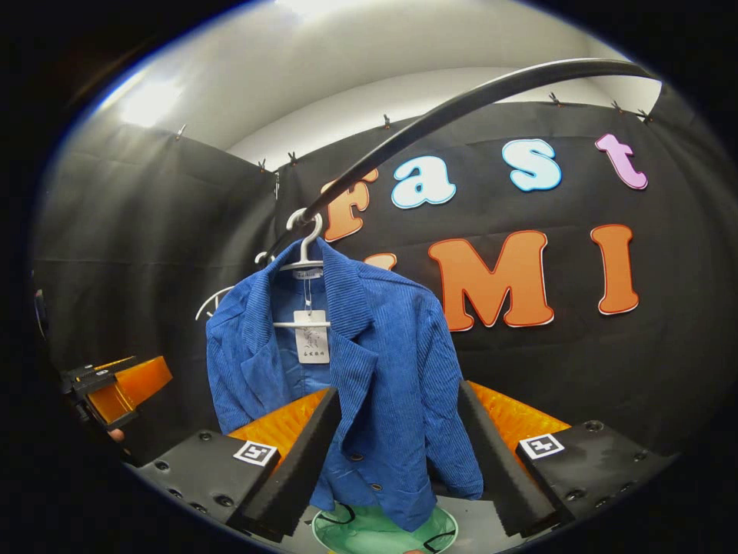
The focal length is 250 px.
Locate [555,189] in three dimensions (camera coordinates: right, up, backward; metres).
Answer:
(0.604, 0.337, -0.597)

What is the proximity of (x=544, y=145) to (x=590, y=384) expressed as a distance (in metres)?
0.960

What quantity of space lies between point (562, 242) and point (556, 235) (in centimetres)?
3.0

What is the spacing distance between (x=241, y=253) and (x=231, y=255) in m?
0.049

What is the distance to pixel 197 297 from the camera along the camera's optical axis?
33.34 inches

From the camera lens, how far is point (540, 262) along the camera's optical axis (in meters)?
0.625

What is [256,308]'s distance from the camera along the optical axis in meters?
0.357

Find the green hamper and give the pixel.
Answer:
(375, 532)

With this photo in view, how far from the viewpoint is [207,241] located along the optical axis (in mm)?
911

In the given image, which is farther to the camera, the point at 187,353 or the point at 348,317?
the point at 187,353

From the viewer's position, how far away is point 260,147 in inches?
70.59

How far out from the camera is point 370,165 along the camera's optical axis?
0.775 feet

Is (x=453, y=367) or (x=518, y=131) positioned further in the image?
(x=518, y=131)

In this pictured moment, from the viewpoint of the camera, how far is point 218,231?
95.7cm

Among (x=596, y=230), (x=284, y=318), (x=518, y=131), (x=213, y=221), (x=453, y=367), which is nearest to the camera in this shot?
(x=453, y=367)

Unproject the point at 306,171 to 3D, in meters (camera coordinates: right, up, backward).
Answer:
(-0.337, 0.618, -1.158)

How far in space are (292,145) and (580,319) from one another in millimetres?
2070

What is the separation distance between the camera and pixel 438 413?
284 millimetres
